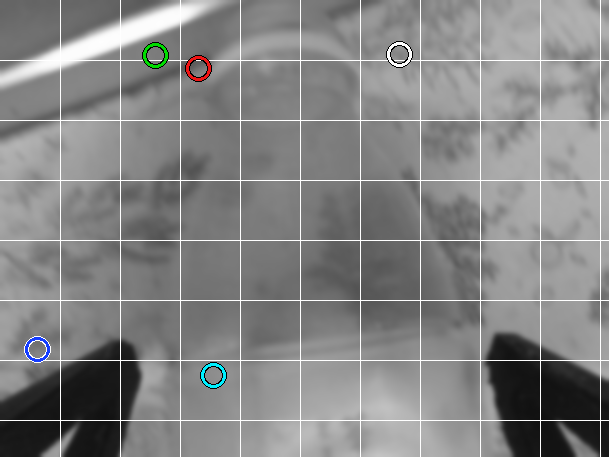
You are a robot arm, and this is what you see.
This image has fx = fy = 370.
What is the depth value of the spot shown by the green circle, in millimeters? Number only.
146
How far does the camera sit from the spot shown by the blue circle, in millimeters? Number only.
126
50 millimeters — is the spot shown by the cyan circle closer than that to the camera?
no
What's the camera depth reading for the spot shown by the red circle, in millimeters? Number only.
141
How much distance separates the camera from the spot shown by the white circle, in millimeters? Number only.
134
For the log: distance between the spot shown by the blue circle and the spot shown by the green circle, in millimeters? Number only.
117
